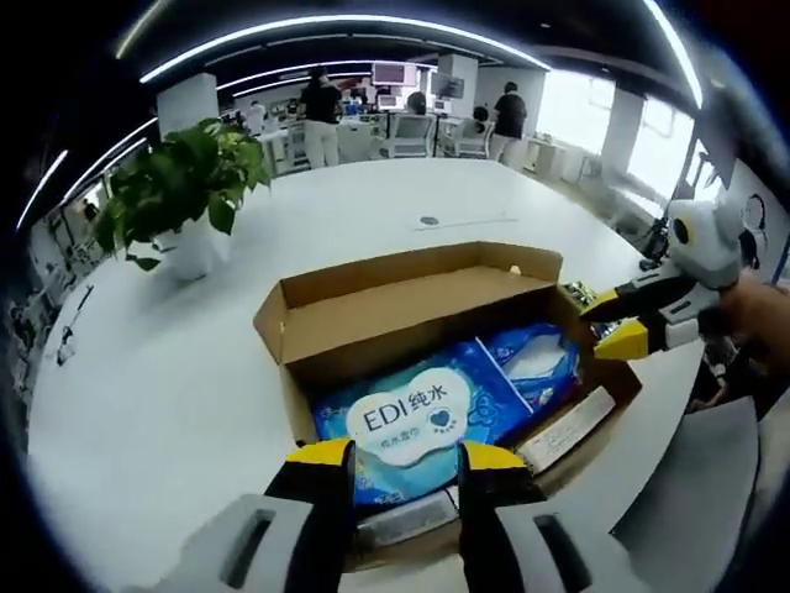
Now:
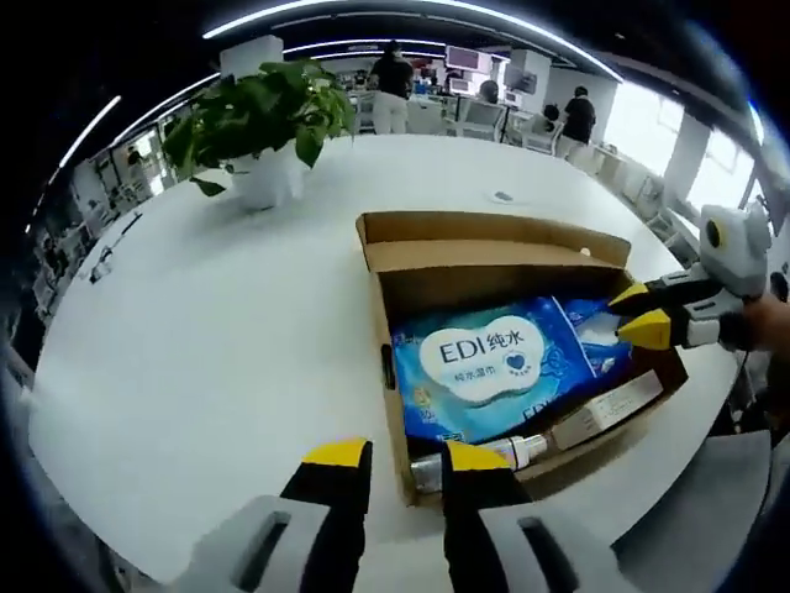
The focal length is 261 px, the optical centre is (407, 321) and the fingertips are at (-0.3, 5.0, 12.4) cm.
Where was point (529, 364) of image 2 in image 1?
[454, 418]
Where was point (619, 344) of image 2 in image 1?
[557, 370]
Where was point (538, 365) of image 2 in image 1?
[465, 416]
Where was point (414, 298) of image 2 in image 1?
[333, 370]
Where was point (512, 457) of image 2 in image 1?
[451, 506]
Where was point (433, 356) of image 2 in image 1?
[359, 425]
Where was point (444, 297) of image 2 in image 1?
[365, 361]
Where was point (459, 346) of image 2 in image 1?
[382, 412]
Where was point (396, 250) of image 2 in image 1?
[315, 316]
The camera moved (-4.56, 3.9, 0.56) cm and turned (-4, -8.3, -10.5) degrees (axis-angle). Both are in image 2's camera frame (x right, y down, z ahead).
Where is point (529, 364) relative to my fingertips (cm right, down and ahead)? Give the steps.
In image 1: (454, 418)
Lens distortion: too large to triangulate
Depth by eye: about 19.6 cm
Right of the camera: about 10.0 cm
Down from the camera: about 3.6 cm
From the fingertips = (right, down, depth) - fingertips = (10.0, 3.6, 19.6) - (-0.3, 5.0, 12.4) = (10.3, -1.4, 7.2) cm
Would closing now pinch that exact spot? no
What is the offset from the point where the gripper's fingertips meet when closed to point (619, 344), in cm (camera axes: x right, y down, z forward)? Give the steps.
In image 1: (557, 370)
Lens distortion: too large to triangulate
Depth by eye: about 19.7 cm
Right of the camera: about 21.2 cm
Down from the camera: about 2.3 cm
From the fingertips = (right, down, depth) - fingertips = (21.2, 2.3, 19.7) - (-0.3, 5.0, 12.4) = (21.5, -2.7, 7.3) cm
Would closing now pinch that exact spot? no
